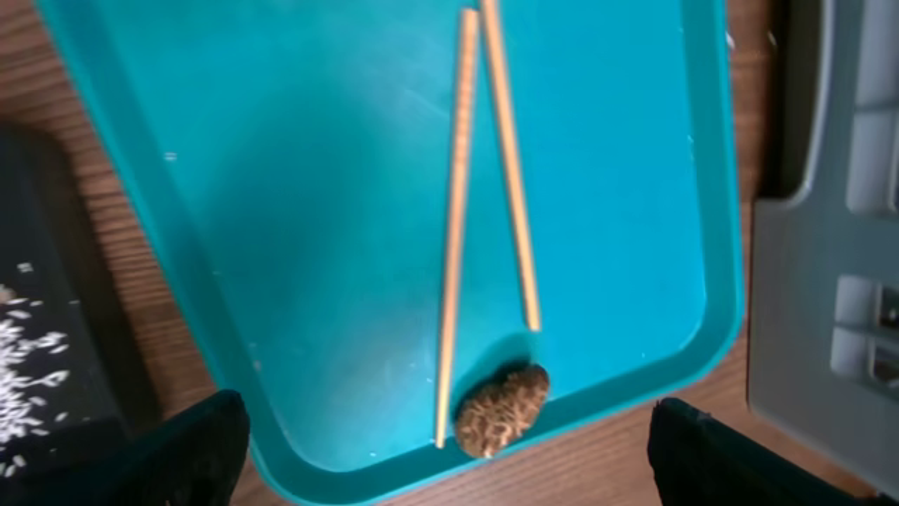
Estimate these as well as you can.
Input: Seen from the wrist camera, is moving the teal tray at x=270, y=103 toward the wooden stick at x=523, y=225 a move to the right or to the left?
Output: Right
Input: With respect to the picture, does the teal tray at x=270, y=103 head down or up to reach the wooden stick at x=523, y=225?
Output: Down
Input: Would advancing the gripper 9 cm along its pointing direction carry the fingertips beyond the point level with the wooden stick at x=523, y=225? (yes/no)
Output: No
